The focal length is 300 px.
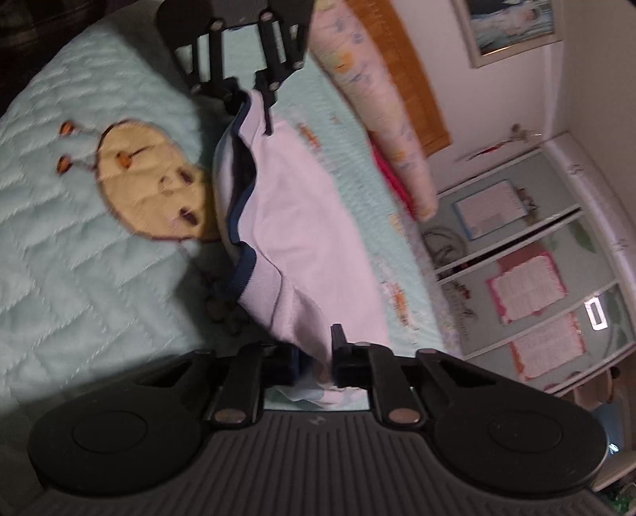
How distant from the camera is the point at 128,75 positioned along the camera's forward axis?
0.464ft

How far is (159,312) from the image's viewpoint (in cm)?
11.9

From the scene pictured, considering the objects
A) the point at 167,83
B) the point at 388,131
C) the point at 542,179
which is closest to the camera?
the point at 167,83

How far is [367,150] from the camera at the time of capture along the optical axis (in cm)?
105.0

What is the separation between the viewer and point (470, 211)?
97.54 inches

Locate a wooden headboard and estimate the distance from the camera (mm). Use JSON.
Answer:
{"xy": [413, 75], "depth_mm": 1396}

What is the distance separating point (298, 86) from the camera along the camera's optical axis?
558 mm

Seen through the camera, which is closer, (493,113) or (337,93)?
(337,93)

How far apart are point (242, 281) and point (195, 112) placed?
166 millimetres

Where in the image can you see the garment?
[313, 237]

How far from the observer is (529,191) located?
220.2cm

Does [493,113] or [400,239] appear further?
[493,113]

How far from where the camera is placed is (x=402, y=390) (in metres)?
0.067

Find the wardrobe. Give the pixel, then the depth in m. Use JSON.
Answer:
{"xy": [536, 278], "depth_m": 1.989}

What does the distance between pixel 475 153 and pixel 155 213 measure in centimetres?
275.9

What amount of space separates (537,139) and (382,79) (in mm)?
2222

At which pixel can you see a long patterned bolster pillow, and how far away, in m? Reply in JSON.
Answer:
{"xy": [381, 103], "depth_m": 1.093}

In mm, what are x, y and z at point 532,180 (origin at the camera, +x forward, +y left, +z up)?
(2202, -2027, 772)

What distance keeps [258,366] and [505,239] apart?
2.715 m

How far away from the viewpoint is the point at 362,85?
3.278 feet

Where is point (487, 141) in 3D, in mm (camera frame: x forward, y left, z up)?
(2143, -1477, 1048)
